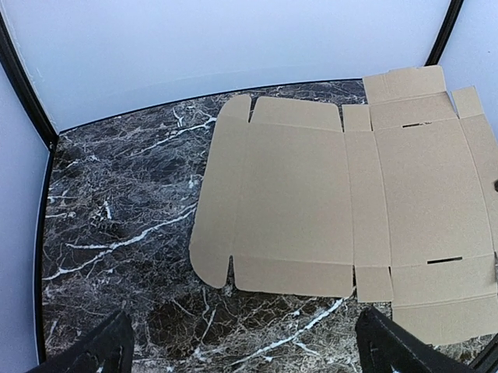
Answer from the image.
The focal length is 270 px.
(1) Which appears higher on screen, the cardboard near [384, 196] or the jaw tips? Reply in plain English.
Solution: In the frame, the cardboard near [384, 196] appears higher than the jaw tips.
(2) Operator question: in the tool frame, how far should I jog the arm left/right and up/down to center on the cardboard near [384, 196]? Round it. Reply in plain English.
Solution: Shift 23 centimetres right and 9 centimetres down.
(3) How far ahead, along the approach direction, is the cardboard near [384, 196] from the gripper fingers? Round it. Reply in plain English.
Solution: Still 30 centimetres.
